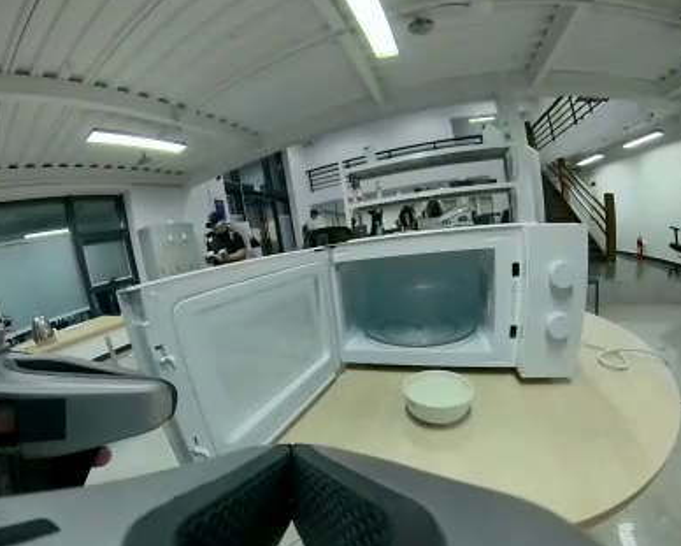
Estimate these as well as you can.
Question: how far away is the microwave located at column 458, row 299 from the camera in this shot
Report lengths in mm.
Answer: The microwave located at column 458, row 299 lies at roughly 683 mm from the camera.

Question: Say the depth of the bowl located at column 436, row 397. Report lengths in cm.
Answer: Relative to the camera, the bowl located at column 436, row 397 sits at a depth of 36.0 cm.

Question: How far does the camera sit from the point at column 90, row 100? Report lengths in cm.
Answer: Measured from the camera, the point at column 90, row 100 is 153.6 cm away.

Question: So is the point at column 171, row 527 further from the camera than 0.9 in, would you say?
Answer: Yes.

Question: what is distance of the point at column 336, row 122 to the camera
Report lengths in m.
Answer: The distance from the camera to the point at column 336, row 122 is 3.593 m.

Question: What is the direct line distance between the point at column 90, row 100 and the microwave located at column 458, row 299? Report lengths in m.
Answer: The estimated distance from the microwave located at column 458, row 299 to the point at column 90, row 100 is 3.037 m.

